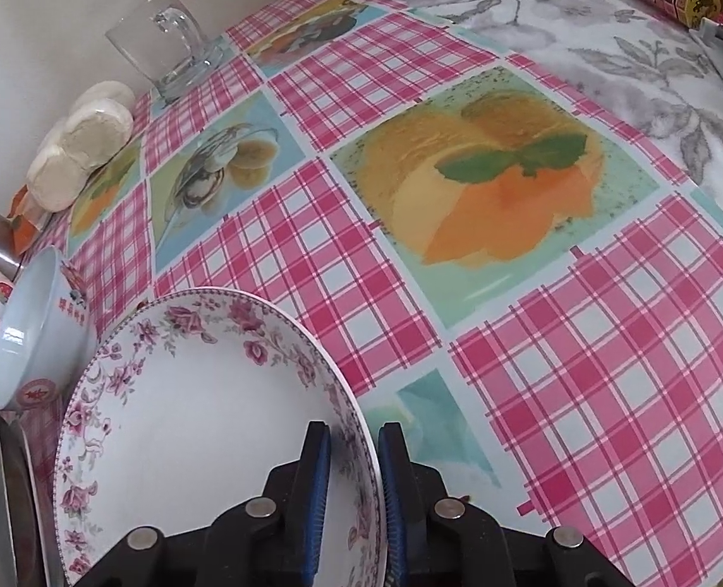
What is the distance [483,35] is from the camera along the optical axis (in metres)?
0.206

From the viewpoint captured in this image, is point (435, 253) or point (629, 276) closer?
point (629, 276)

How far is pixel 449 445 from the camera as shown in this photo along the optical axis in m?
0.116

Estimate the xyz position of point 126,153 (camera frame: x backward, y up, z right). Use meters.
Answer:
(-0.328, 0.150, -0.238)

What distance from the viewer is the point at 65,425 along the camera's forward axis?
0.492 ft

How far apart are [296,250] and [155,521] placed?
0.145m

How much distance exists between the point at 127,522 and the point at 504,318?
197 mm

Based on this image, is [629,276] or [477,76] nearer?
[629,276]

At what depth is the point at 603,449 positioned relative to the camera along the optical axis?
0.317ft

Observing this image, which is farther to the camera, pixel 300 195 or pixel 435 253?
pixel 300 195

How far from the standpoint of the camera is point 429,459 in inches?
4.59

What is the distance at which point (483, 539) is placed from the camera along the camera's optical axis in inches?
2.42

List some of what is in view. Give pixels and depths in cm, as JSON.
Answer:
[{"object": "red emblem", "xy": [36, 392], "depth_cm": 15.8}]

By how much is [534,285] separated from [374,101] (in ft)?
0.467

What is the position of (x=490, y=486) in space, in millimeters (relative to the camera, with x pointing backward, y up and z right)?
(-106, -59, 41)

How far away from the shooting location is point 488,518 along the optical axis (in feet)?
0.223

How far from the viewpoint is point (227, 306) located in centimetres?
14.5

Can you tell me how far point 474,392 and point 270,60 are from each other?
30.7cm
